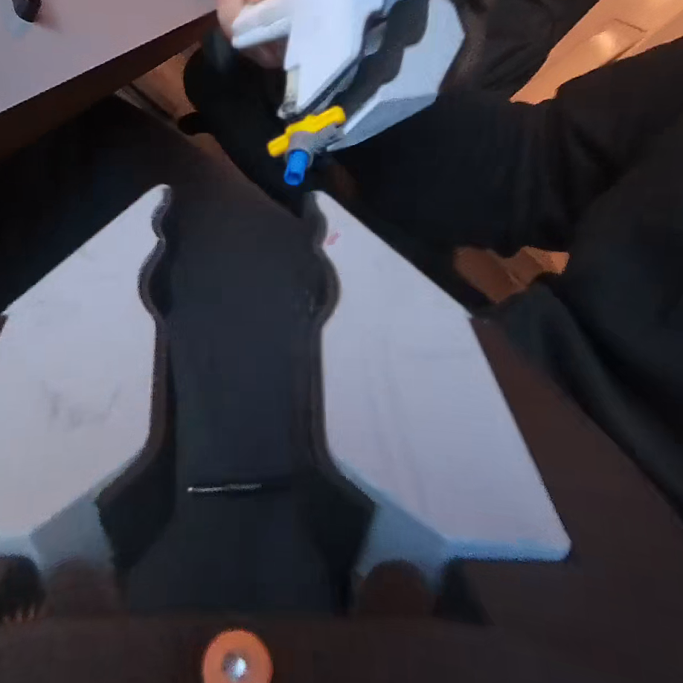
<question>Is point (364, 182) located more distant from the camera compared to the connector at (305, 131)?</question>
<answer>yes</answer>
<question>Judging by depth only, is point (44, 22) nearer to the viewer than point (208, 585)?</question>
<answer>yes</answer>
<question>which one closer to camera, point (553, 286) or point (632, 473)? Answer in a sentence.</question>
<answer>Of point (632, 473) and point (553, 286), the one nearer the lens is point (632, 473).</answer>
